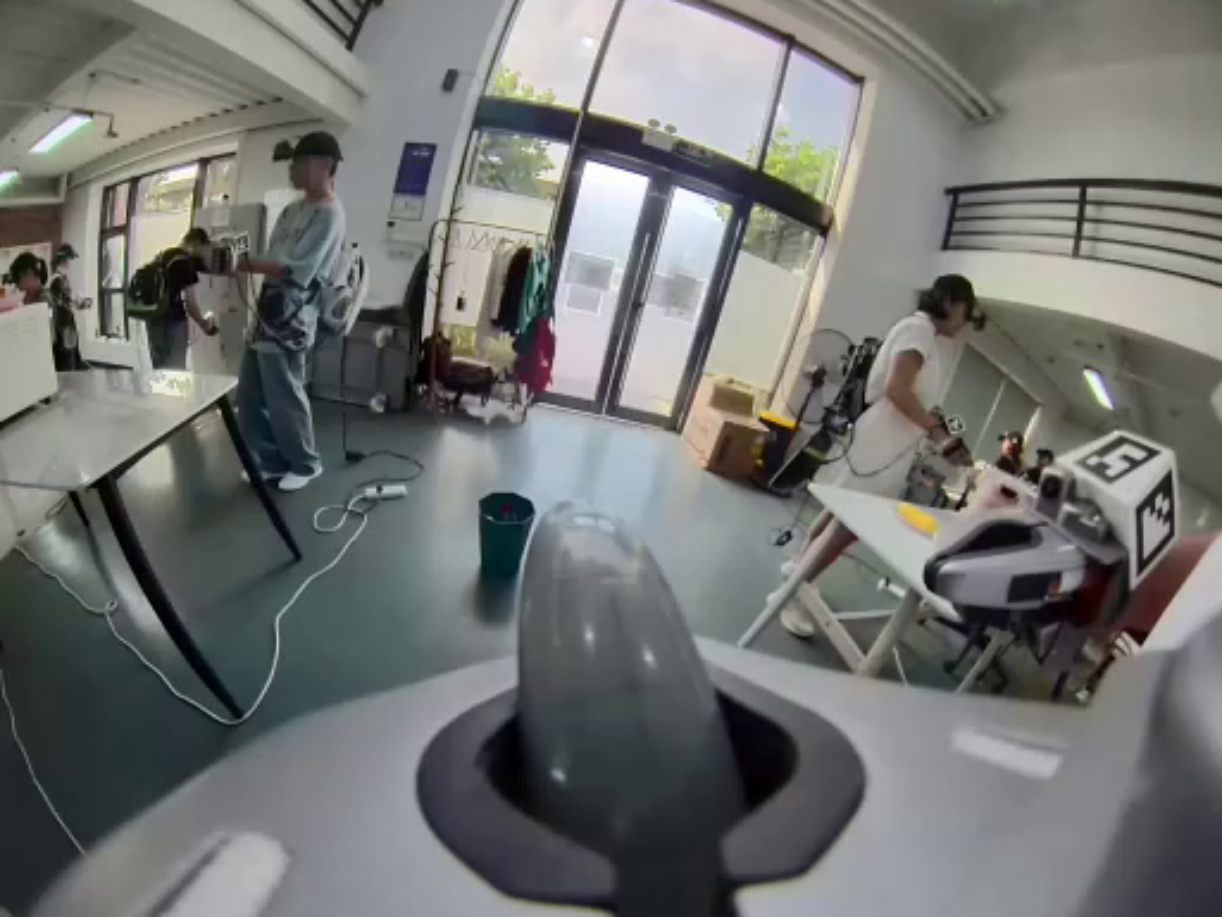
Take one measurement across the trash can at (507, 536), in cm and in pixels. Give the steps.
Physical span ≈ 33.2 cm
Edges: (507, 494), (507, 577)
Apparent span = 577 - 494 = 83 px
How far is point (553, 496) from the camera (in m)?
2.018
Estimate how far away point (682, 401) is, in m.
3.534
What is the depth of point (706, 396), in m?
3.214
